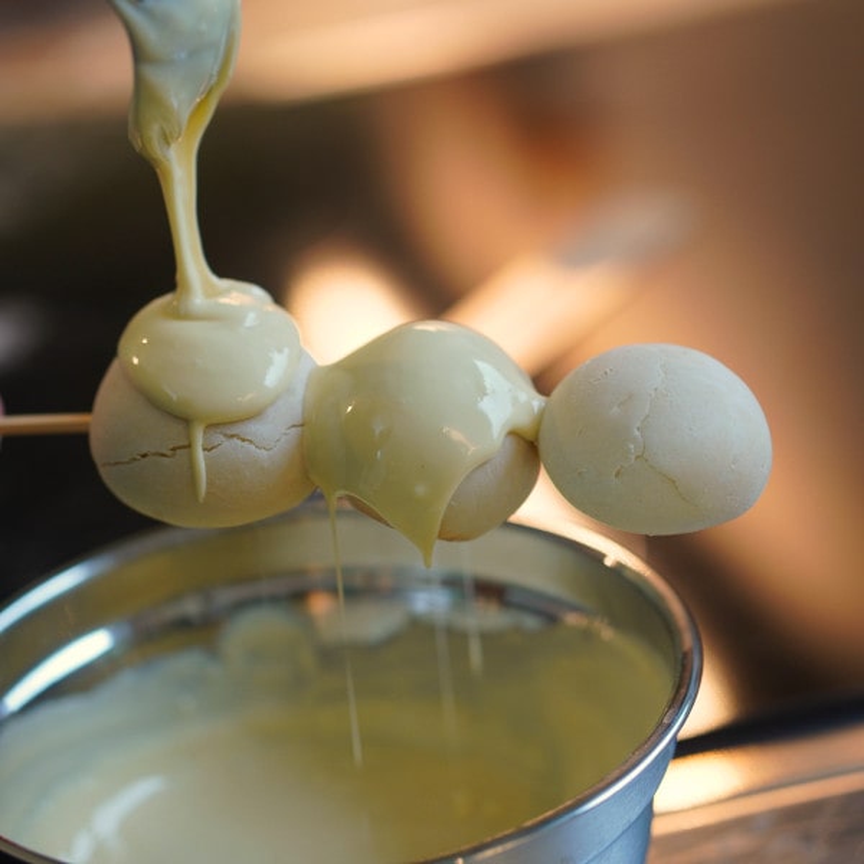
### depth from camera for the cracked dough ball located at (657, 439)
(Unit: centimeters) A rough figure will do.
The cracked dough ball located at (657, 439) lies at roughly 32 centimeters from the camera.

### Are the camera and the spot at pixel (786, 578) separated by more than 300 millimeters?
yep

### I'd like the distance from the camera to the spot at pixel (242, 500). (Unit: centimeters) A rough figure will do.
The range from the camera to the spot at pixel (242, 500) is 35 centimeters.

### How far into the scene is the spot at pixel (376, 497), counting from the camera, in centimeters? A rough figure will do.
The spot at pixel (376, 497) sits 34 centimeters from the camera.

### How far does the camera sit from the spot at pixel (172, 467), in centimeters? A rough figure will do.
The spot at pixel (172, 467) is at a depth of 34 centimeters.

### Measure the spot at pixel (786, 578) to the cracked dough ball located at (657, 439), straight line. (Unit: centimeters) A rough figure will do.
Measured in 3D, the distance from the spot at pixel (786, 578) to the cracked dough ball located at (657, 439) is 14 centimeters.

